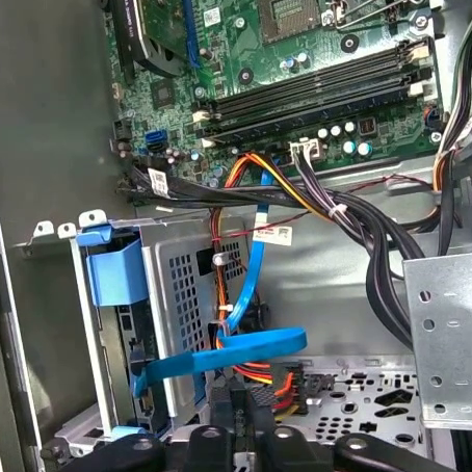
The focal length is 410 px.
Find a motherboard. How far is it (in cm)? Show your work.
Pixel: (224, 75)
Endpoints: (113, 89), (439, 89)
Size in the image = 439 − 113 = 326 px
Real size ≈ 24.7 cm
Distance = focal length × real size / size in the image = 410 × 24.7 / 326 = 31.1 cm
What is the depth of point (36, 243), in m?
0.234
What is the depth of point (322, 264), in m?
0.315
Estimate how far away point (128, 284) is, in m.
0.200
